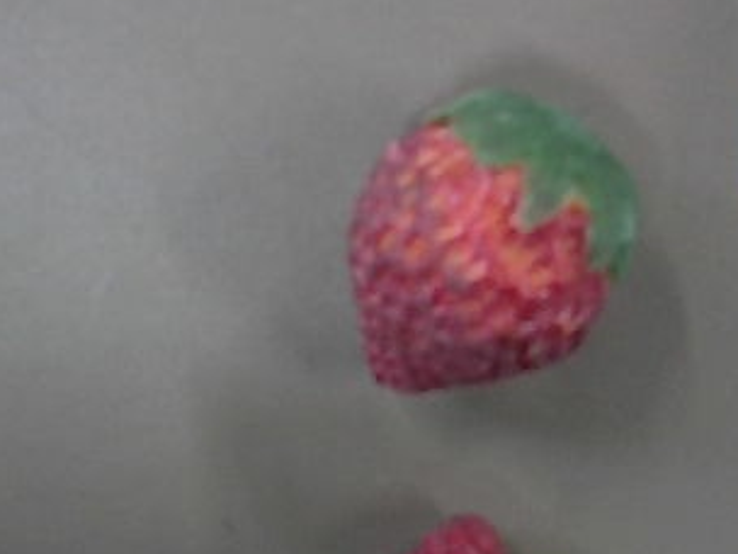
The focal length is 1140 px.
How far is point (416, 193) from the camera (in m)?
0.12
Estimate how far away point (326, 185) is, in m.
0.15
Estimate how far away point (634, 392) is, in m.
0.15
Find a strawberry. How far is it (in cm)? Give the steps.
Location: (491, 236)
Endpoints: (351, 261), (634, 206)
Size in pixels = sqrt((634 - 351)**2 + (261 - 206)**2) = 288 px
True size ~ 3.2 cm
Depth = focal length * true size / size in pixels = 1140 * 3.2 / 288 = 12.7 cm
